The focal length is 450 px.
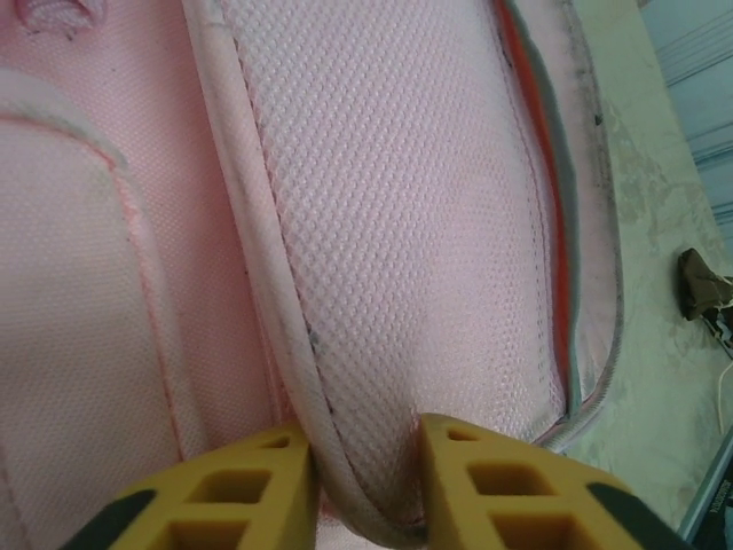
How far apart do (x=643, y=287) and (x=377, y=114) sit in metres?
0.388

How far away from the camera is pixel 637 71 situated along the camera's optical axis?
473 millimetres

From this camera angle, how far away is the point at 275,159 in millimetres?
75

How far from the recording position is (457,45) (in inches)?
4.41

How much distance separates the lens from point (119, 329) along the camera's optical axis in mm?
82

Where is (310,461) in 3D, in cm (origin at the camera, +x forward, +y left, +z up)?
(7.9, 0.9, -3.4)

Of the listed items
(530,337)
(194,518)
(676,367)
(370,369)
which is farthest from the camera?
(676,367)

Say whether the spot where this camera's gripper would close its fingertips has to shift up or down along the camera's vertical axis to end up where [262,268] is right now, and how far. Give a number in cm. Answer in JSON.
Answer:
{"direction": "up", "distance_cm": 3.5}

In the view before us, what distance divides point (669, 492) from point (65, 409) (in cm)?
42.8

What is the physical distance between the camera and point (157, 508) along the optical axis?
6.1cm

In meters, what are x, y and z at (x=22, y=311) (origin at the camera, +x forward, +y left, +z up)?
(0.074, 0.057, -0.007)

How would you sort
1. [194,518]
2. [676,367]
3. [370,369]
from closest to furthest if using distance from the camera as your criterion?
[194,518]
[370,369]
[676,367]

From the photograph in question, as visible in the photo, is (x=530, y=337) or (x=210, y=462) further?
(x=530, y=337)

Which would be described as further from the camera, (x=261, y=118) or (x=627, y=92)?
(x=627, y=92)

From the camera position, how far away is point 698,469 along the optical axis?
381 mm

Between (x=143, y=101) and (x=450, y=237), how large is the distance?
0.237 feet

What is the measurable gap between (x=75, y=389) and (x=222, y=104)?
2.19 inches

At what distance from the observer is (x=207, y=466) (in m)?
0.072

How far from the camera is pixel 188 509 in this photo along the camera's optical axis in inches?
2.38

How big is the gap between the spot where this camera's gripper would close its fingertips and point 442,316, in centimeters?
3.0

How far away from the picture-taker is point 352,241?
0.081 m

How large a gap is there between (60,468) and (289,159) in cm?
6.6

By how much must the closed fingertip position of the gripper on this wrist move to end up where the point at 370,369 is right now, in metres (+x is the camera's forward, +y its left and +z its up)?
(-0.013, -0.001, 0.017)

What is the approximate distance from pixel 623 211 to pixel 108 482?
431mm

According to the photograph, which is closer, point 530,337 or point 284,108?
point 284,108

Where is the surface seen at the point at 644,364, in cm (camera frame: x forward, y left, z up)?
(36.5, -23.3, -7.7)

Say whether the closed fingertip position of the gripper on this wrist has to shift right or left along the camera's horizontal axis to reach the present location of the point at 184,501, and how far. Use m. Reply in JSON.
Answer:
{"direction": "left", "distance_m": 0.026}
